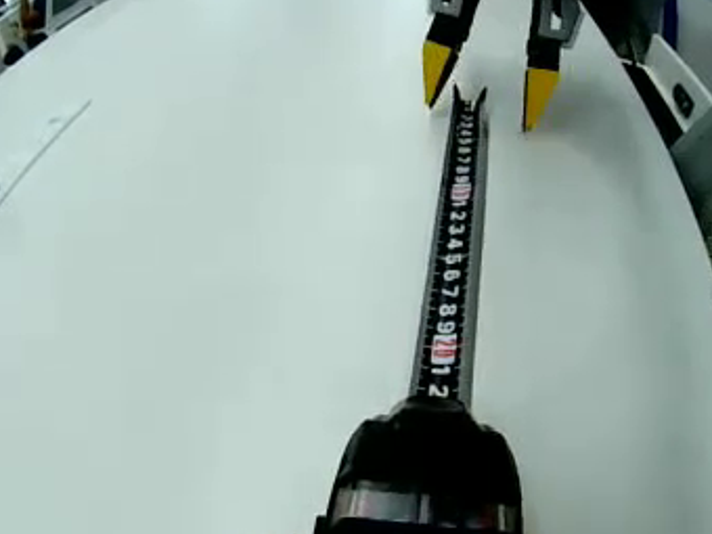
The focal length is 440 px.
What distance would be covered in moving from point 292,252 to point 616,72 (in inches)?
15.04

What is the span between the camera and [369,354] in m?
0.193

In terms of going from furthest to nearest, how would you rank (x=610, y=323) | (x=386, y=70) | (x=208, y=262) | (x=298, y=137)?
1. (x=386, y=70)
2. (x=298, y=137)
3. (x=208, y=262)
4. (x=610, y=323)

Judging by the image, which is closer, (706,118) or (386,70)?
(706,118)

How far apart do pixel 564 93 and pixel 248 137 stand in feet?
0.860

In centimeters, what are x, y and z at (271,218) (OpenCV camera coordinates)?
(-5.0, -2.8, 25.6)

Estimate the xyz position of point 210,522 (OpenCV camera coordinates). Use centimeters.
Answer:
(-6.3, 9.8, 15.1)

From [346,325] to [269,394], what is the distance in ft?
0.155

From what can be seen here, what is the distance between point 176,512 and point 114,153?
0.301 m

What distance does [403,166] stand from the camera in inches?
10.85

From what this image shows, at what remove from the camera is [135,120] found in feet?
1.219

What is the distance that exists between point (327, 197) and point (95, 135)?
280 mm

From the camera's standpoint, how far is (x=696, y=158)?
27.0 centimetres

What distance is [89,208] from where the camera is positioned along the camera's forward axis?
29.3 cm

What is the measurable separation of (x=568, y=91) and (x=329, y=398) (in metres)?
0.330

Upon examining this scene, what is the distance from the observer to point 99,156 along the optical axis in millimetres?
341

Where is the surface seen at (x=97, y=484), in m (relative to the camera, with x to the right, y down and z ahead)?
(-0.125, 0.092, 0.163)

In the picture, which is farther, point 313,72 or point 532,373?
point 313,72

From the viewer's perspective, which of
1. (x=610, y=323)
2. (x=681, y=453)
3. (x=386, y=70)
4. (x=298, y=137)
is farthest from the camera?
(x=386, y=70)

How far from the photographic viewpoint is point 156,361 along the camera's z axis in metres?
0.202

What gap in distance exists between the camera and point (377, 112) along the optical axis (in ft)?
1.059

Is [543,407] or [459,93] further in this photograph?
[459,93]

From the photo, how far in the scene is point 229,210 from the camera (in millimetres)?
265
